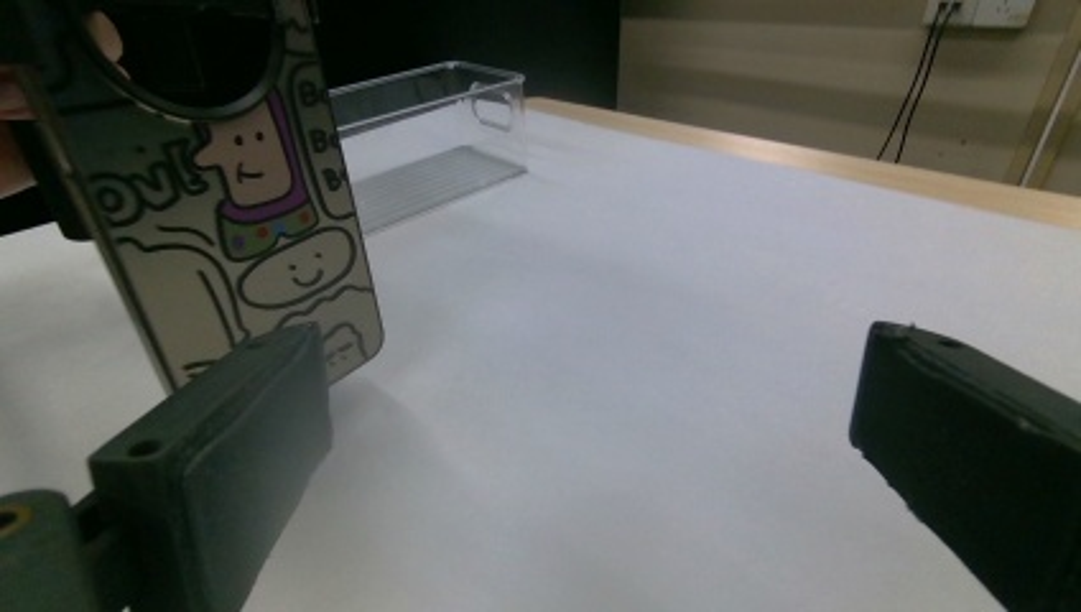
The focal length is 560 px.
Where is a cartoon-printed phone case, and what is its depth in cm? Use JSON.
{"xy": [205, 184], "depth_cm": 16.1}
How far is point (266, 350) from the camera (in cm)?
8.0
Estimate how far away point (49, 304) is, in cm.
33.5
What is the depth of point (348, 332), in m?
0.21
